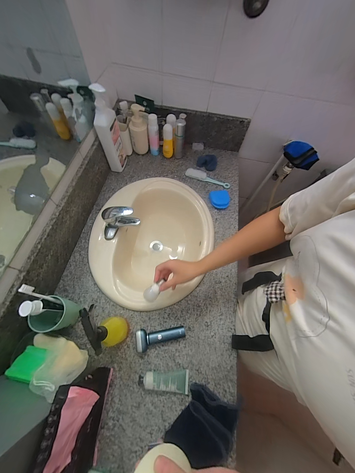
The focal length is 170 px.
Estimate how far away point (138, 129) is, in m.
0.721
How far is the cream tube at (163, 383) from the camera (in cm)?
45.8
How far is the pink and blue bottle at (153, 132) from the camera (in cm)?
76.5
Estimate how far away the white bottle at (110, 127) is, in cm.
66.1
